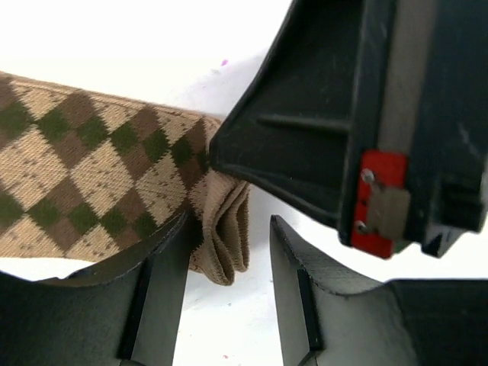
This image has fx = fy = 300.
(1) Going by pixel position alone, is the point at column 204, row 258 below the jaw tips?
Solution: Yes.
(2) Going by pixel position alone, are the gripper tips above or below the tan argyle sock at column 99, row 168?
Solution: Below.
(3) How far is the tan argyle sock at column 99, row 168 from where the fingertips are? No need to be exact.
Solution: 7cm.
